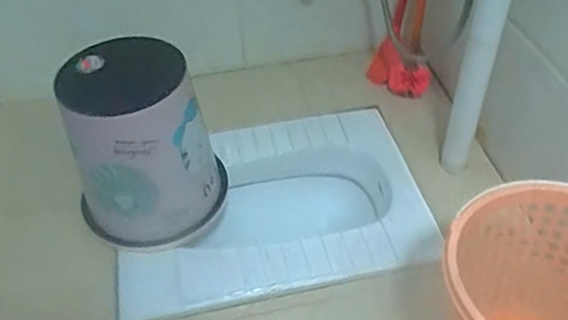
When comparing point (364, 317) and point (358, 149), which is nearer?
point (364, 317)

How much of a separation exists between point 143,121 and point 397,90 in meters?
0.649

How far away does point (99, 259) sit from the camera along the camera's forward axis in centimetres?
112.3

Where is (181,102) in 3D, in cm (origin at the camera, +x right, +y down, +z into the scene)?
(-15.7, -8.8, 95.0)

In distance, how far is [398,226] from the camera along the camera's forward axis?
3.583 feet

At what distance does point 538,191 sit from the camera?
77.1 centimetres

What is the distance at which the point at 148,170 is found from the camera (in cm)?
101.8

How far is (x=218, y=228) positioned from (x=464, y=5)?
0.638 m

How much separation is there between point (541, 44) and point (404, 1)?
424 millimetres

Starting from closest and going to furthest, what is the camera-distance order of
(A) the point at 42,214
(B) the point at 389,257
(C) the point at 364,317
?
(C) the point at 364,317
(B) the point at 389,257
(A) the point at 42,214

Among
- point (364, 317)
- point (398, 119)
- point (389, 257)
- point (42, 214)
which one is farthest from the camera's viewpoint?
point (398, 119)

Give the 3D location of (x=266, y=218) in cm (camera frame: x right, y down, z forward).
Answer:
(-3.6, 12.1, 126.8)

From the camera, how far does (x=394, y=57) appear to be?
1366mm

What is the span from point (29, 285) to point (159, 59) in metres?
0.483

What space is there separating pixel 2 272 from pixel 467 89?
3.017 feet

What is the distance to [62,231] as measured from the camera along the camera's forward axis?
119.6cm

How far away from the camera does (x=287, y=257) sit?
1073 millimetres

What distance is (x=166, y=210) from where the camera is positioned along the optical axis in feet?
3.624

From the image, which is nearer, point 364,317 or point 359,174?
point 364,317

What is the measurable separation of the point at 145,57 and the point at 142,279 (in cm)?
37.5

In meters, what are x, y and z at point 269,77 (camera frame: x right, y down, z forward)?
(-0.035, -0.203, 1.511)

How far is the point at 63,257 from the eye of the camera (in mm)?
1157

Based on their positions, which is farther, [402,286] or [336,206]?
[336,206]
